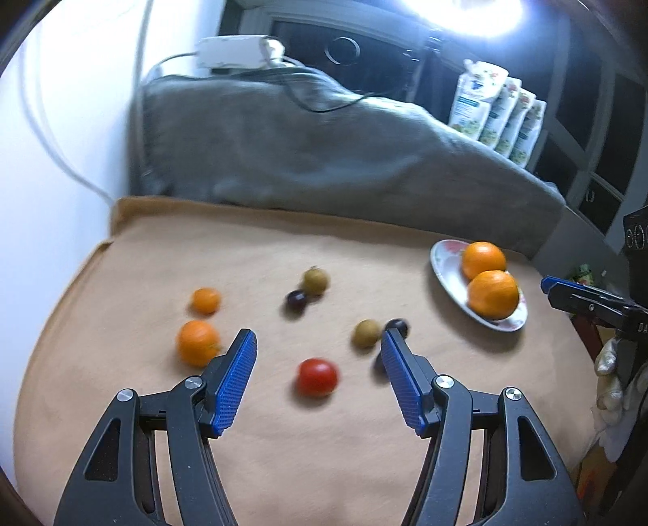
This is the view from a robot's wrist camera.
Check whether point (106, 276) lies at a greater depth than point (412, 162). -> No
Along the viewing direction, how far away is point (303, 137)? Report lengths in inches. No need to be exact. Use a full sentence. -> From where the picture was taken, point (303, 137) is about 11 inches away.
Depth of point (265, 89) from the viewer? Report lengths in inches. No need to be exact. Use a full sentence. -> Along the camera's viewing axis, point (265, 89) is 9 inches out.
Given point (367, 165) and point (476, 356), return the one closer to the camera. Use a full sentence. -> Depth-wise, of point (367, 165) and point (476, 356), the nearer is point (476, 356).
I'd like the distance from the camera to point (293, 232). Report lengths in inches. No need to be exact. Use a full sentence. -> Point (293, 232) is at a depth of 13 inches.
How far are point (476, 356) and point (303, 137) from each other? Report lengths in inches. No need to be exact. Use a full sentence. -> Point (303, 137) lies at a distance from point (476, 356) of about 13 inches.
